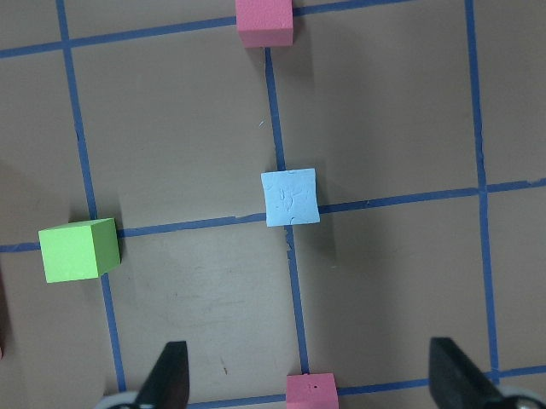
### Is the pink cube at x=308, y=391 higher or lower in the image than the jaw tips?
The pink cube at x=308, y=391 is lower in the image.

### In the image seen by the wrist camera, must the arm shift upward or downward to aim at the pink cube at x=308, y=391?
The answer is down.

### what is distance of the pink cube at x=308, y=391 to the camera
18.7 inches.

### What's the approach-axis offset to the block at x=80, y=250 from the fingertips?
Around 10.8 inches forward.

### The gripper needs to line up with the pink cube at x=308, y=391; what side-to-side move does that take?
I'd say 1.0 inches right.

